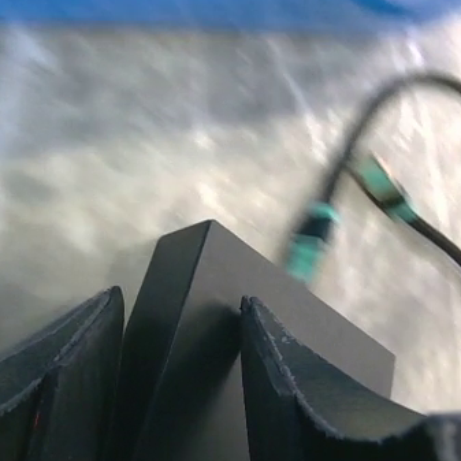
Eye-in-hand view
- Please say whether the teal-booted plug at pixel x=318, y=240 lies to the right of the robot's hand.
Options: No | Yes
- Yes
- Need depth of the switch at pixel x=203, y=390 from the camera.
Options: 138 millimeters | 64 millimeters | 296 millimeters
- 138 millimeters
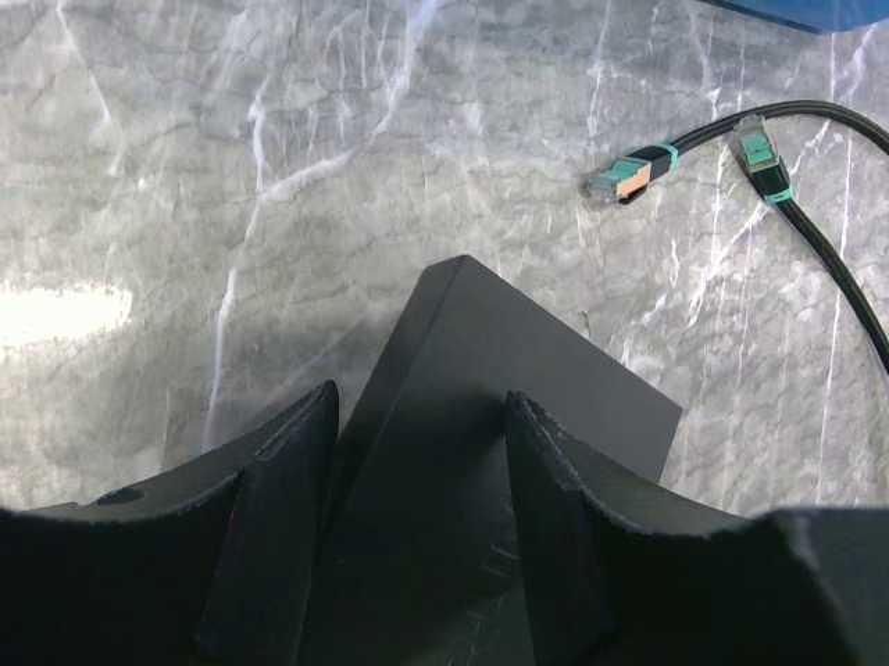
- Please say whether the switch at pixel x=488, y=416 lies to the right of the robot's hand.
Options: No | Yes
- Yes
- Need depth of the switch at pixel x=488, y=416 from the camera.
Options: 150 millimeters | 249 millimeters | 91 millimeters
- 150 millimeters
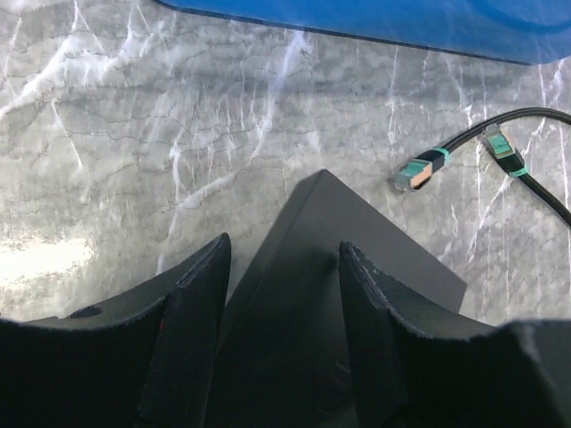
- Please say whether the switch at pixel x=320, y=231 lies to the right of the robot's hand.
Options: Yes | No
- Yes
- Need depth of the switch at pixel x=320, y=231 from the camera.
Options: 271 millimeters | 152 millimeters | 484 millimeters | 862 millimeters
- 152 millimeters
